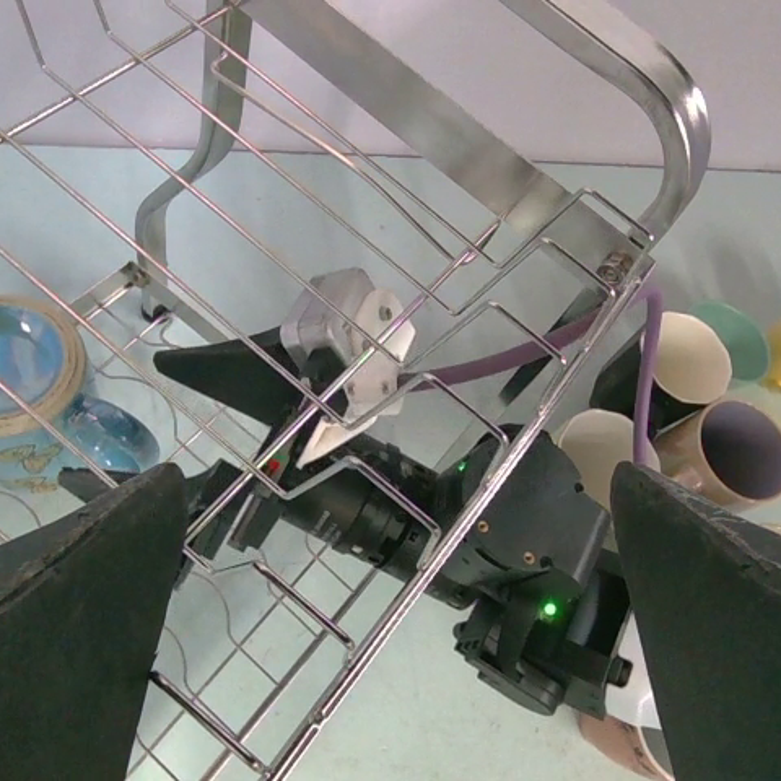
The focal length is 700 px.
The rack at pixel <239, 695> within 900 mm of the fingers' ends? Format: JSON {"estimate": true}
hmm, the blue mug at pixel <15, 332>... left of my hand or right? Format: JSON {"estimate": "left"}
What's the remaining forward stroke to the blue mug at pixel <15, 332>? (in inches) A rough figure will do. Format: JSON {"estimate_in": 7}
